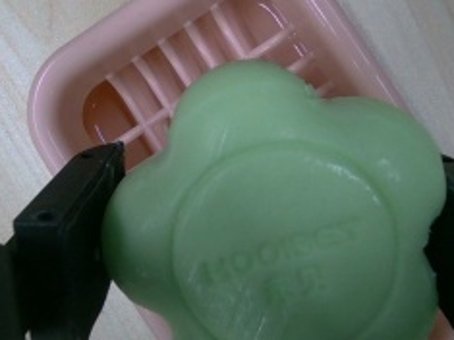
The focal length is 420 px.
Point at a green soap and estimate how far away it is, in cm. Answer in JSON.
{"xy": [265, 230], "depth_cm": 6.7}
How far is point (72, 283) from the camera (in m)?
0.068
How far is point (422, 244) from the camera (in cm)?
7.2
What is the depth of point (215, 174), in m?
0.067
